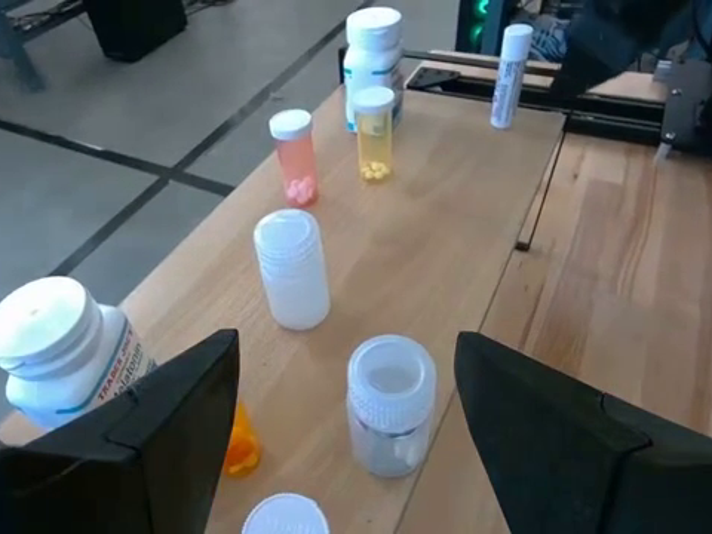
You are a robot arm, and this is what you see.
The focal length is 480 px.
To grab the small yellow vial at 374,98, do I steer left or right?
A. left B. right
B

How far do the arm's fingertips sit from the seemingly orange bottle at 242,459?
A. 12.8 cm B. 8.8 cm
A

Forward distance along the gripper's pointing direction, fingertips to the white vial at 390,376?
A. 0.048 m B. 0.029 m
A

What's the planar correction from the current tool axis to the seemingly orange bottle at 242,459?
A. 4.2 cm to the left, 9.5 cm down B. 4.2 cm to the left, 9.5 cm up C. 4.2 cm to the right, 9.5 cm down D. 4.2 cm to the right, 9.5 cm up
A

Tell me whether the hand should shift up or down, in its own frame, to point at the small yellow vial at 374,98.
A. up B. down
A

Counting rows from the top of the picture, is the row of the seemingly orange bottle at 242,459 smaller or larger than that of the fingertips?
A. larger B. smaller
A

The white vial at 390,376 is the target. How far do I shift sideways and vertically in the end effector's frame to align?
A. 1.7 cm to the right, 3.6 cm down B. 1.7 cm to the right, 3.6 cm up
A

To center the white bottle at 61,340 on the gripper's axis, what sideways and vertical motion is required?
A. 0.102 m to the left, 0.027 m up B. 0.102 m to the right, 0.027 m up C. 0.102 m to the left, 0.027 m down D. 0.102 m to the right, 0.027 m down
C

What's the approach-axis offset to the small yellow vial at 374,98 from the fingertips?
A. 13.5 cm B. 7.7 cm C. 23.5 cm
C

